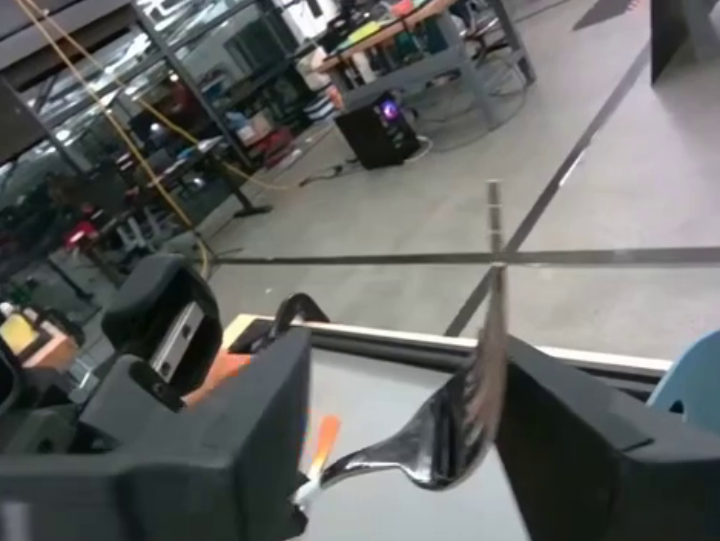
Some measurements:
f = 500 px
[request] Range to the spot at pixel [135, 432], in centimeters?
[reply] 17.5
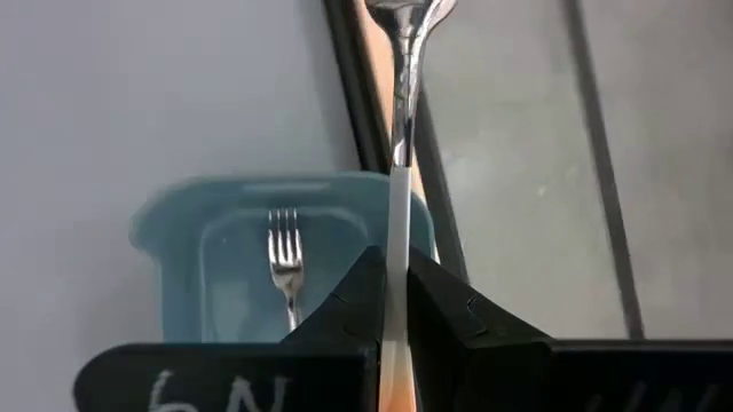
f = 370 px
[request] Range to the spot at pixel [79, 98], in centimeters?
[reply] 23.7
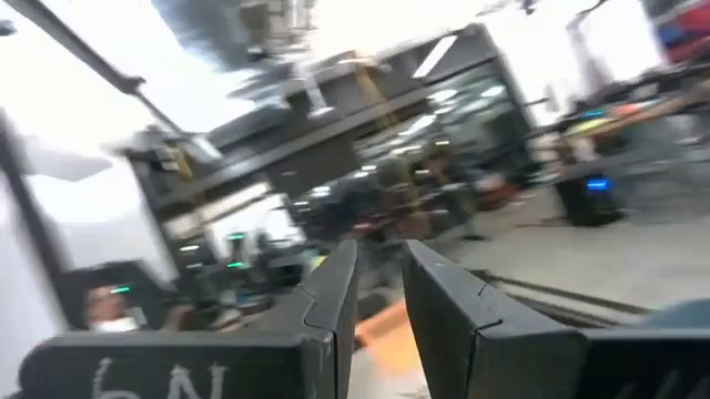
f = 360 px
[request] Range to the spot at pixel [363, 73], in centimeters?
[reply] 486.3
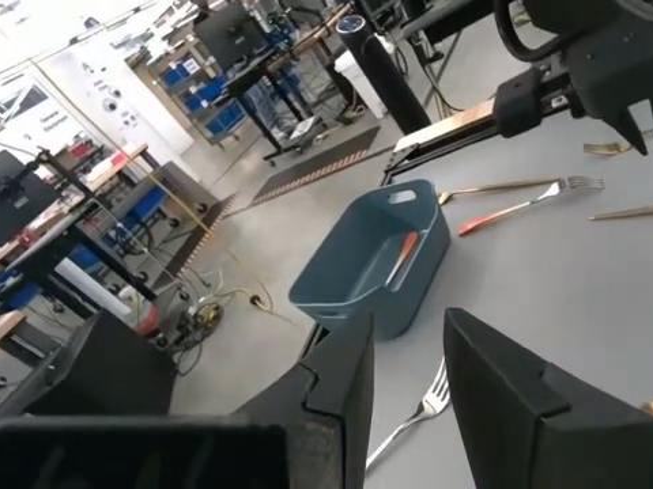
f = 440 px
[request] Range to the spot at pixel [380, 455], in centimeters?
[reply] 37.0
